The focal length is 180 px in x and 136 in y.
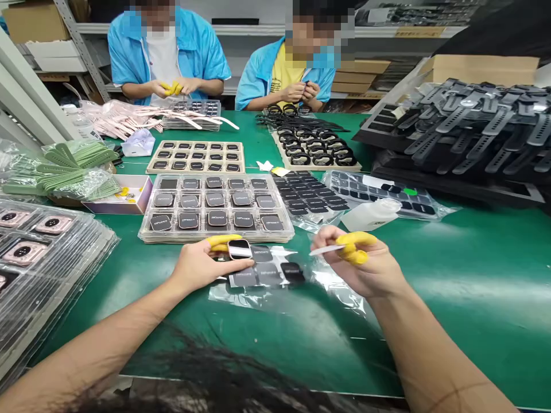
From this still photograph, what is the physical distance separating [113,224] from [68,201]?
0.534 ft

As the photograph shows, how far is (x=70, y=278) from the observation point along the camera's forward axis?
0.187 metres

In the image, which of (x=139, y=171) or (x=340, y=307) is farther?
(x=139, y=171)

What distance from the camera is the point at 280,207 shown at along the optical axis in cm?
42.5

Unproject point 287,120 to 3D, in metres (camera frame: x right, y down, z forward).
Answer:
(0.039, -0.490, 0.864)

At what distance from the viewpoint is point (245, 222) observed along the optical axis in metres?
0.374

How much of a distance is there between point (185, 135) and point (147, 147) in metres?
0.203

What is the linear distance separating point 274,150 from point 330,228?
494mm

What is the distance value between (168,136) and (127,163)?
0.266m

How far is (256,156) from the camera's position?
0.640 meters

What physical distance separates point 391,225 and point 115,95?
2397mm

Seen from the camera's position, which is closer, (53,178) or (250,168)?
(53,178)

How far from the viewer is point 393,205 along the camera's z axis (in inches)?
17.65

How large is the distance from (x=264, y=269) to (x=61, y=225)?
1.091ft

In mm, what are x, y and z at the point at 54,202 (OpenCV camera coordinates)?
(-533, -15, 300)

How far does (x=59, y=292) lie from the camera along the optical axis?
0.170 metres

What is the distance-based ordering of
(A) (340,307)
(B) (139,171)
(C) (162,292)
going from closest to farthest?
(C) (162,292) < (A) (340,307) < (B) (139,171)

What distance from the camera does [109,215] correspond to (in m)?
0.314

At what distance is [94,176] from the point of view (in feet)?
0.947

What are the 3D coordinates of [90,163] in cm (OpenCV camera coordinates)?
(-41.9, -13.7, 31.4)

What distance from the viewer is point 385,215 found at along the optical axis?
45.4cm

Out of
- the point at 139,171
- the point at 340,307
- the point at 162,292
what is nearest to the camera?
the point at 162,292

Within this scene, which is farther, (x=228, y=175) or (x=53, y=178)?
(x=228, y=175)
